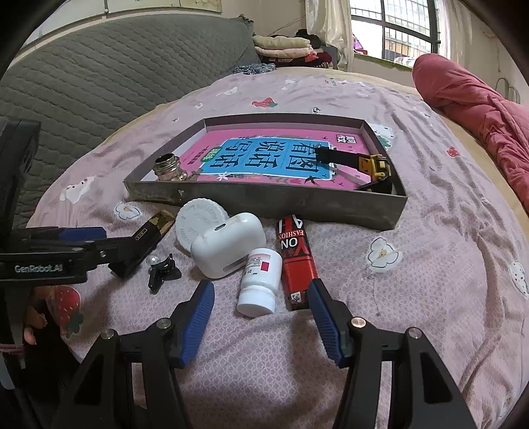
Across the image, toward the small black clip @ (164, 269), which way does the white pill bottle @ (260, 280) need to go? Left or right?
Left

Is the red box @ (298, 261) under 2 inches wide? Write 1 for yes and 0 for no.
1

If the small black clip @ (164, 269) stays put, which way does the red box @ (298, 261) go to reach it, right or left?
Left

